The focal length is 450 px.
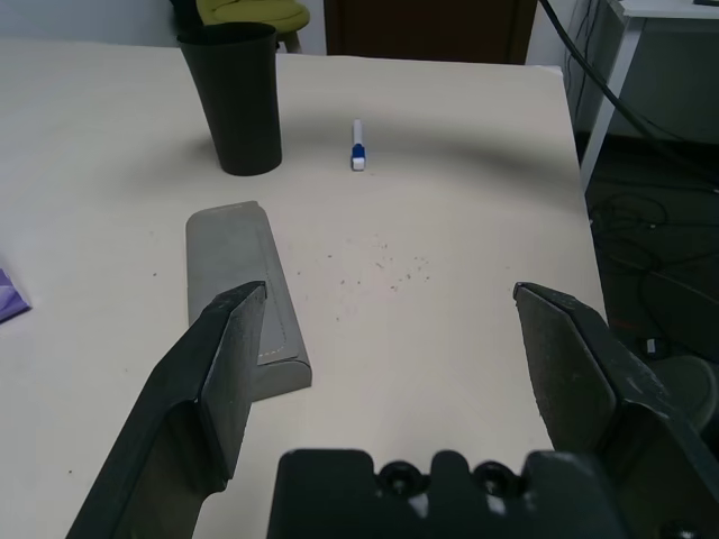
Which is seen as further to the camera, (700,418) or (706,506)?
(700,418)

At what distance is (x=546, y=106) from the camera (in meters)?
0.524

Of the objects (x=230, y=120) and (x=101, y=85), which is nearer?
(x=230, y=120)

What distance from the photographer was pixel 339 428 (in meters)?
0.214

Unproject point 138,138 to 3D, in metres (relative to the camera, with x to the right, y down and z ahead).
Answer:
(-0.246, -0.147, 0.488)

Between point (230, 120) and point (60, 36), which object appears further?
point (60, 36)

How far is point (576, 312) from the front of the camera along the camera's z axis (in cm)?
9.6

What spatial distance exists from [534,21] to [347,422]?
2.077 metres

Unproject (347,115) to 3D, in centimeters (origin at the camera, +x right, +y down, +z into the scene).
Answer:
(-1.4, -18.4, 52.2)

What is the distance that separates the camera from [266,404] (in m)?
0.226

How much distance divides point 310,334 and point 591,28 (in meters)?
1.959

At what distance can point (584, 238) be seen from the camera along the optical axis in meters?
0.321

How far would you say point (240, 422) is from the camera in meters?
0.099

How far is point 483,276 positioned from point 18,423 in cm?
27.5

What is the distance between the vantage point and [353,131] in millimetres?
481

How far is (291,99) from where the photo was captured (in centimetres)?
57.1

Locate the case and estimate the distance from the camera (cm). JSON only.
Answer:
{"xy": [231, 249], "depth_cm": 28.1}
